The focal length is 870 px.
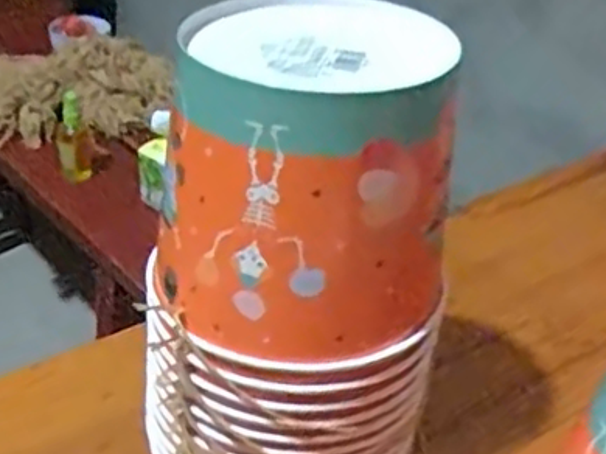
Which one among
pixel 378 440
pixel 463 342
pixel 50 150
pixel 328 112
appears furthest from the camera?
pixel 50 150

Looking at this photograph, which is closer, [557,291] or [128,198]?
[557,291]

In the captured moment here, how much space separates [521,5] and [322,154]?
731 millimetres

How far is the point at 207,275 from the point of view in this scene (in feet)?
1.36

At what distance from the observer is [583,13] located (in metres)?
1.01

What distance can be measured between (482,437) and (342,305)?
8.38 inches

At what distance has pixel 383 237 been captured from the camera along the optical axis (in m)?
0.40

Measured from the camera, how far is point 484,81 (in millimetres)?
1084

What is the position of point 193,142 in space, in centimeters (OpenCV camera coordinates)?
(-5.0, -3.8, 39.8)

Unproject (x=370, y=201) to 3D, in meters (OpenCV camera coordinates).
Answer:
(0.029, -0.011, 0.394)

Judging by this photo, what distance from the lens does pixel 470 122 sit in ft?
3.66

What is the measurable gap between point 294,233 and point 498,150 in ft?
2.40

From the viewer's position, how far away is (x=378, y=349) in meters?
0.43

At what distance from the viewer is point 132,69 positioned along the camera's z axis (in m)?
1.33

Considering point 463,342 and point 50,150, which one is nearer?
point 463,342

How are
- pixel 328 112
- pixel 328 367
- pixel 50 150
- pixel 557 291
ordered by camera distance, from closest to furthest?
pixel 328 112 → pixel 328 367 → pixel 557 291 → pixel 50 150

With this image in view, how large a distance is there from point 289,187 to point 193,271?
2.83 inches

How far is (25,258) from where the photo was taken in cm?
179.4

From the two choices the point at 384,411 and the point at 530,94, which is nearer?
the point at 384,411

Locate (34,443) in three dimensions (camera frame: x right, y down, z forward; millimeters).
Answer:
(-167, 135, 518)

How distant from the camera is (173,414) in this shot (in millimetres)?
466

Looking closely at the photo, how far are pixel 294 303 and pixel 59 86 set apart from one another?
102.2 centimetres

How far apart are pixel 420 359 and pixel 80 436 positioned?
0.22 meters
